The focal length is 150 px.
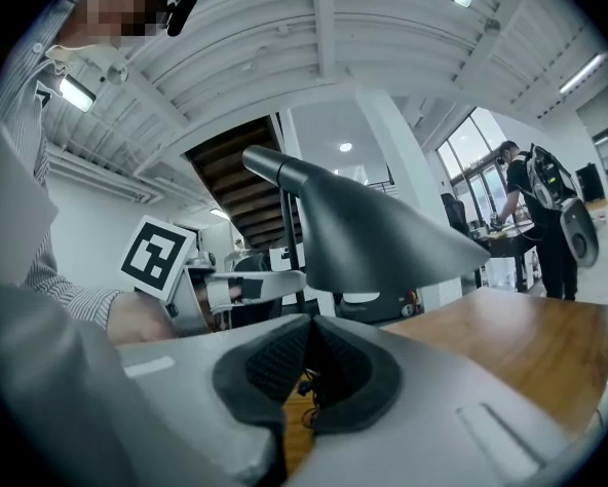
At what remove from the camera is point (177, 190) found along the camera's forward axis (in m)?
2.217

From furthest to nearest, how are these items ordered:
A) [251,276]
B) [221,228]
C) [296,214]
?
[221,228], [296,214], [251,276]

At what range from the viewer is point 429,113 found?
11.366 ft

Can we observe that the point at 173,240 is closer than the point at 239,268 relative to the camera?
Yes

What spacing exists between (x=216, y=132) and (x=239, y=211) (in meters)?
1.319

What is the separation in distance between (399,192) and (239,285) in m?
1.337

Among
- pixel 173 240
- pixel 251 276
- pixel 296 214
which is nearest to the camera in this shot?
pixel 173 240

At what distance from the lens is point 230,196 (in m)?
2.339

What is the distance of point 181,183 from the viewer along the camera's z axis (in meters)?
2.189

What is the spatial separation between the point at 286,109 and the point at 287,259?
1.747 metres

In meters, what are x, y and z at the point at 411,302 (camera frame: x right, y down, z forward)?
(0.994, 0.562, 1.218)

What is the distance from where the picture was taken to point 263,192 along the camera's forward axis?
2396mm

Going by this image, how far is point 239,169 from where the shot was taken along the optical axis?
82.24 inches

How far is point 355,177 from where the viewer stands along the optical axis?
704.2cm

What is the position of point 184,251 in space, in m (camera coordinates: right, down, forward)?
(-0.102, 0.007, 0.115)

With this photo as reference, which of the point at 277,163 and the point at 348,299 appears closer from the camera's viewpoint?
the point at 277,163

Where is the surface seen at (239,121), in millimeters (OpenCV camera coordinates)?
(-731, -1340, 1391)

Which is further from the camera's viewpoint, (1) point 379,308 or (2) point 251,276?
(1) point 379,308

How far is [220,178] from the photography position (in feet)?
7.119

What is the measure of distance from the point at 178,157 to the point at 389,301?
2.989 metres

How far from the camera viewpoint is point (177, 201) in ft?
9.074

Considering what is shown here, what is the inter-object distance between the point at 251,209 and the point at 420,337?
261.3cm

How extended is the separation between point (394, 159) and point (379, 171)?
6718 mm
